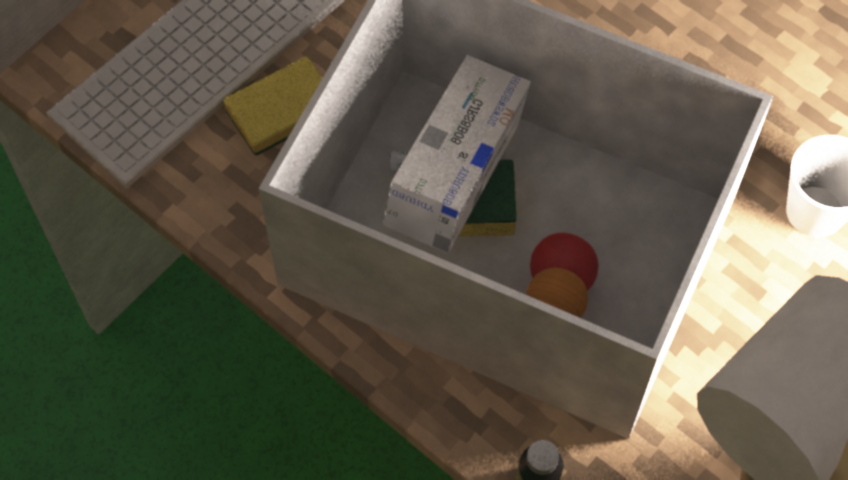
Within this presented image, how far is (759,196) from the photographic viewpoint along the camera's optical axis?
5.767ft

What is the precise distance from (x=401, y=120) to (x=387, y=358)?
0.923ft

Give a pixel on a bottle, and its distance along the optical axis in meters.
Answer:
[540,462], 1.529 meters

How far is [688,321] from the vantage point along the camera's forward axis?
66.70 inches

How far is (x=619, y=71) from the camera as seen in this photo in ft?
5.336

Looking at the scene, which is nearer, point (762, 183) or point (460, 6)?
point (460, 6)

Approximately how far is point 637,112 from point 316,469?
0.923 metres

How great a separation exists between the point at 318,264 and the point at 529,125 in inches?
12.75

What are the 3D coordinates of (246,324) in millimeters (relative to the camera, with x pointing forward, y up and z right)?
(2475, -129, -271)

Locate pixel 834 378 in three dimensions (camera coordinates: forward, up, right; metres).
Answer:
(1.066, -0.091, 0.270)

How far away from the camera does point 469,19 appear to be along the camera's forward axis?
1669mm

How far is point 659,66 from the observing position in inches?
62.49

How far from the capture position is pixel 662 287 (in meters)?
1.708

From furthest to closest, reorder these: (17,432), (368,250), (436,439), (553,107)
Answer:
(17,432), (553,107), (436,439), (368,250)

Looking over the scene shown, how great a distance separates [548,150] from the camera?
1.778m

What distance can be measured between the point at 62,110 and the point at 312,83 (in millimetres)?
276

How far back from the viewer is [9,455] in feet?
7.825

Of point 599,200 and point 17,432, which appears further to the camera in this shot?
point 17,432

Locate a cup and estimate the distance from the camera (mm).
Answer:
[821, 184], 1752 mm
